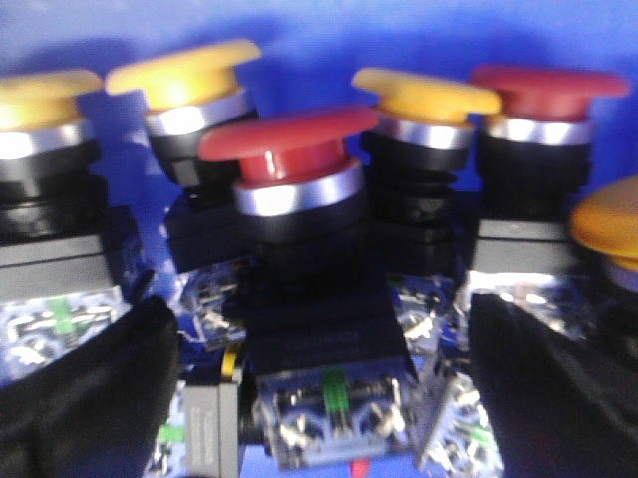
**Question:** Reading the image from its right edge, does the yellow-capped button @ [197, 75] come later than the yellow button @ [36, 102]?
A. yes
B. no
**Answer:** B

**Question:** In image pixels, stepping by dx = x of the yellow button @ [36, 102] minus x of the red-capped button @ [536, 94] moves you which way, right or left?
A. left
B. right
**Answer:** A

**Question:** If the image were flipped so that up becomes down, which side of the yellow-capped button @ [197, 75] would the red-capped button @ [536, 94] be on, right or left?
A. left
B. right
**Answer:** B

